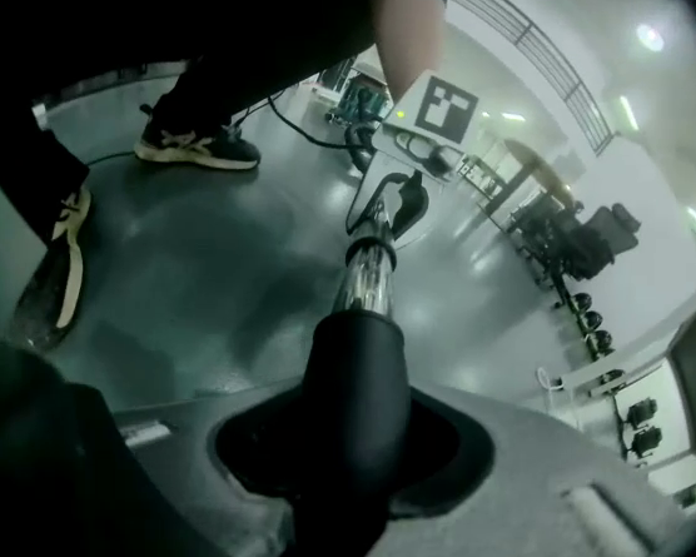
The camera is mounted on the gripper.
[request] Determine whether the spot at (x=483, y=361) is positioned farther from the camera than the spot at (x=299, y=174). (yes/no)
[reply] No.
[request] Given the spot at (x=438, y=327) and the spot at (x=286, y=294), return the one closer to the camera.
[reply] spot at (x=286, y=294)
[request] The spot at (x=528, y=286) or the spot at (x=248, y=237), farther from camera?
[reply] spot at (x=528, y=286)
